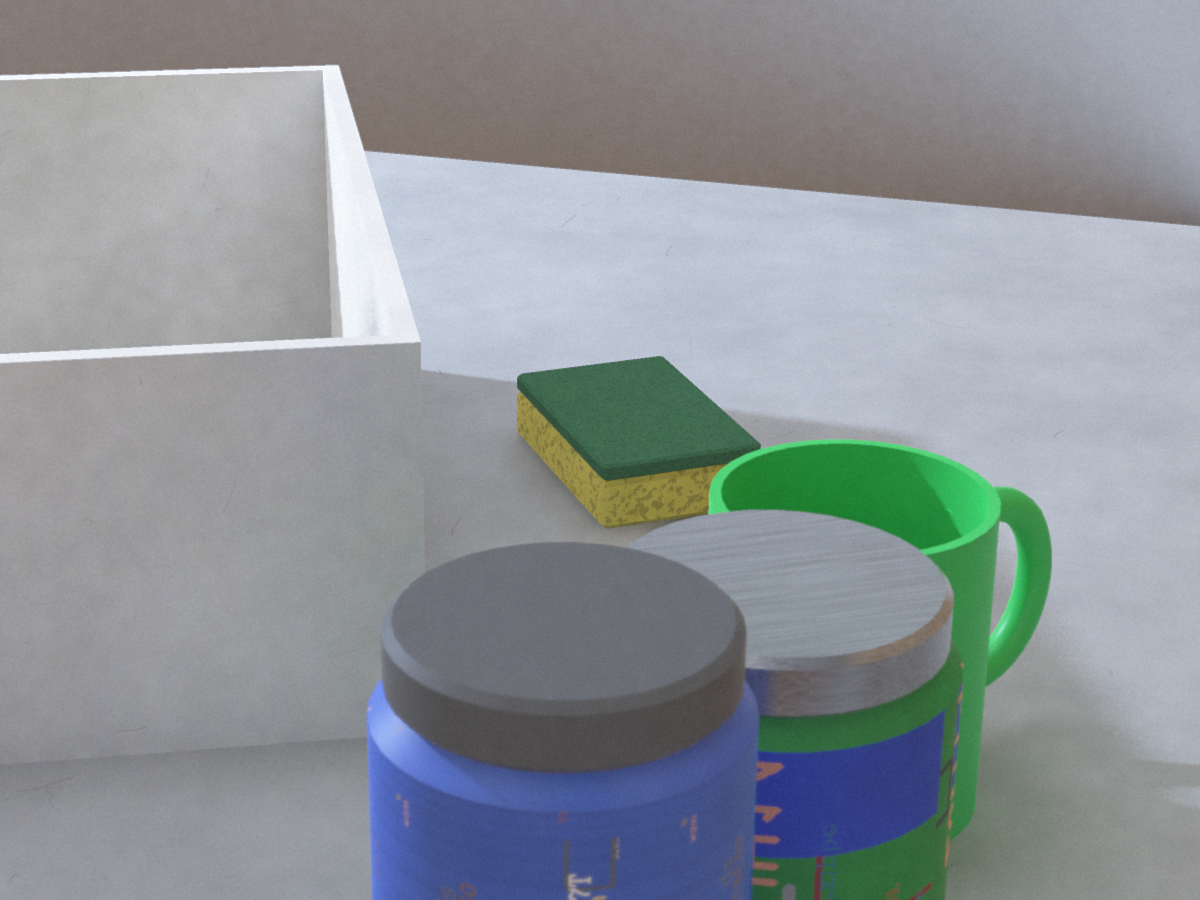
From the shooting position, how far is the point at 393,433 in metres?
0.660

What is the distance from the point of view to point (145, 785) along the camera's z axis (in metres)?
0.669

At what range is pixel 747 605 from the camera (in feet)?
1.767

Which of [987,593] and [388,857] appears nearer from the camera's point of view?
[388,857]

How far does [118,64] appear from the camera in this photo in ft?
11.334

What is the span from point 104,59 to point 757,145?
1.025m

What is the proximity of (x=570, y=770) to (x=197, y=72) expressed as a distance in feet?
1.759

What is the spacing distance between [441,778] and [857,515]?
26.0 cm

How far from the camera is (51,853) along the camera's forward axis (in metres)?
0.637

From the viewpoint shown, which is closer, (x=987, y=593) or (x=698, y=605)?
(x=698, y=605)

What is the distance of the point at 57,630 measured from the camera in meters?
0.665

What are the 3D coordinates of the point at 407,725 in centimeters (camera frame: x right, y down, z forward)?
(-3.5, 5.1, 44.6)

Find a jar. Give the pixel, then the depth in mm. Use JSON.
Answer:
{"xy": [562, 732], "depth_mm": 430}

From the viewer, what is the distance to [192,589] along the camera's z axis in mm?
668

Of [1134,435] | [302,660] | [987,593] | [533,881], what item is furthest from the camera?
[1134,435]

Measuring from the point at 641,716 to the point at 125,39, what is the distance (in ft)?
10.341

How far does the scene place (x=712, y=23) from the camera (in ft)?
12.187

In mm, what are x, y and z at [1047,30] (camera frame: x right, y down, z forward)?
(720, -675, 3900)
